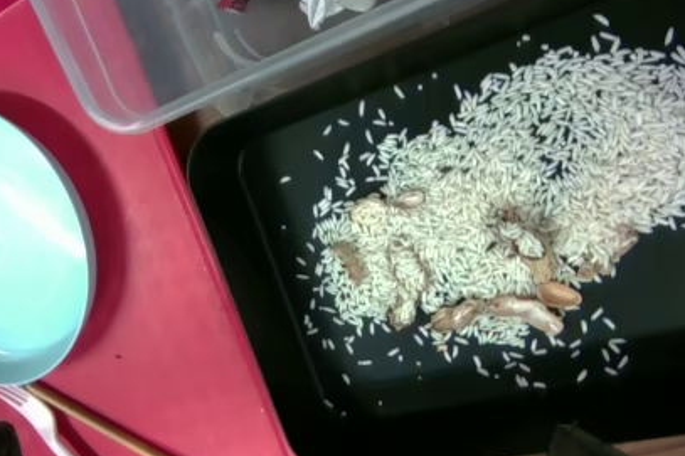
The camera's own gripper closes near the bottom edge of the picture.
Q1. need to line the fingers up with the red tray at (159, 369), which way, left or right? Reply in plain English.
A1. left

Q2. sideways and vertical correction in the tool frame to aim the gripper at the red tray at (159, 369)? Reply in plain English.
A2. It's 3.1 inches left and 5.5 inches down in the gripper's frame.

